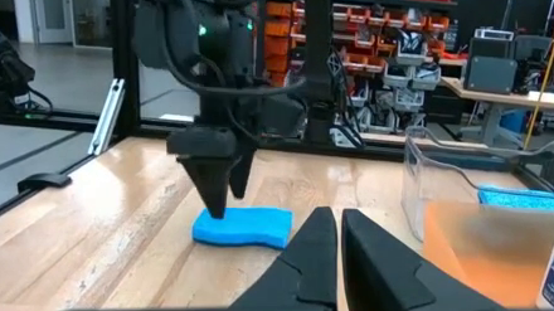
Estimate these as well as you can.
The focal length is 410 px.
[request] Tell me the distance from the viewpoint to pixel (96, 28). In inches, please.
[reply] 178.0 inches
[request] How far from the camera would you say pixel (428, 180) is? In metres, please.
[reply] 0.474 metres
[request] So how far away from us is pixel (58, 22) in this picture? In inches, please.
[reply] 176.4 inches
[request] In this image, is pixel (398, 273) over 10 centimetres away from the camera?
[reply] No
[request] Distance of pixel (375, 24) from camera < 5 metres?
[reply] Yes
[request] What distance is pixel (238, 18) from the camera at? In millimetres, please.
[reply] 386 millimetres
